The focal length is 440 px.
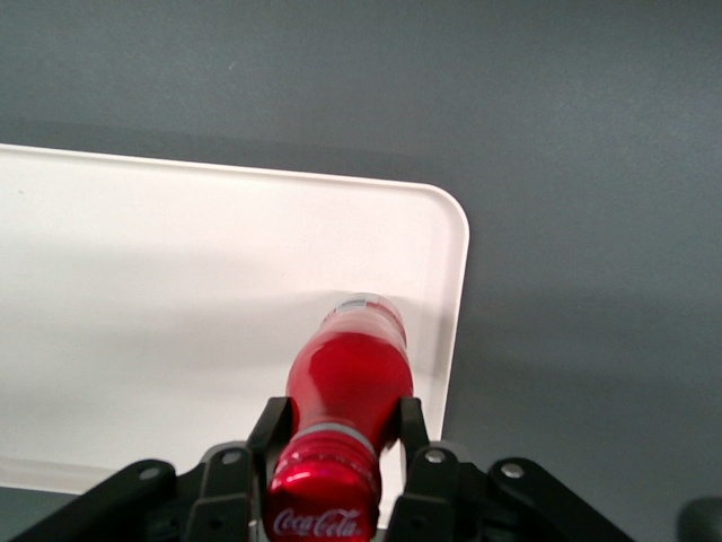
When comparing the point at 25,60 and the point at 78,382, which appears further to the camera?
the point at 78,382

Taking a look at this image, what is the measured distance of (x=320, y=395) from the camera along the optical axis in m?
0.143

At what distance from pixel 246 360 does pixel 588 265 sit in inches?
10.38

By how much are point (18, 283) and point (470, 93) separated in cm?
35.9

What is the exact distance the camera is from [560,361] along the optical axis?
328 mm

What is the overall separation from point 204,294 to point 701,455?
406mm

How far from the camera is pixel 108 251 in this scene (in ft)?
1.045

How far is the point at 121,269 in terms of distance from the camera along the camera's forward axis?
1.053ft

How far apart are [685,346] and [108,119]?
0.452 meters

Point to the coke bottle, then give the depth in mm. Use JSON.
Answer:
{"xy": [346, 373], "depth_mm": 155}

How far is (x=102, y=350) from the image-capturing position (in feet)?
1.095

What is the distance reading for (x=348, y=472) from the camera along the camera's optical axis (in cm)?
10.5

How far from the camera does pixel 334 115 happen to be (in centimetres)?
29.8

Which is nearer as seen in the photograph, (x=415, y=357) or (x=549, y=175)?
(x=549, y=175)

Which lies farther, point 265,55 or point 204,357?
point 204,357

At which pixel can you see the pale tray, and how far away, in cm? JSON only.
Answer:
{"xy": [168, 294], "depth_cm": 32.4}

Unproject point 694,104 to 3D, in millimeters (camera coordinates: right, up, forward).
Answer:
(222, 113, 291)

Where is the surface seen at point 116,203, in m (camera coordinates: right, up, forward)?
(-0.180, 0.049, 0.312)

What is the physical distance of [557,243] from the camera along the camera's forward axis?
31.1 cm
